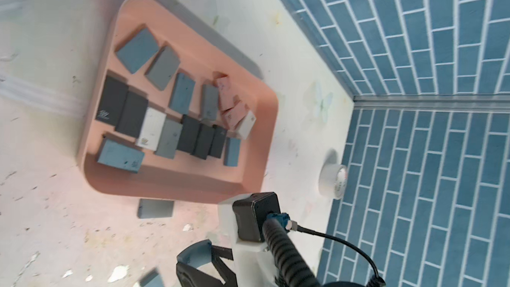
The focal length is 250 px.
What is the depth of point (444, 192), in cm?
68.9
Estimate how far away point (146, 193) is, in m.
0.30
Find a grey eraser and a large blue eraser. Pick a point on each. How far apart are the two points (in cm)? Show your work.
Grey eraser: pixel (159, 72), depth ≈ 30.0 cm
Large blue eraser: pixel (139, 49), depth ≈ 28.0 cm
Offset across the image ≈ 2.3 cm
Depth offset = 30.0 - 28.0 = 2.0 cm
Total distance = sqrt(offset across the image^2 + depth offset^2) = sqrt(2.3^2 + 2.0^2) = 3.0 cm
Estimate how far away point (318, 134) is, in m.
0.66
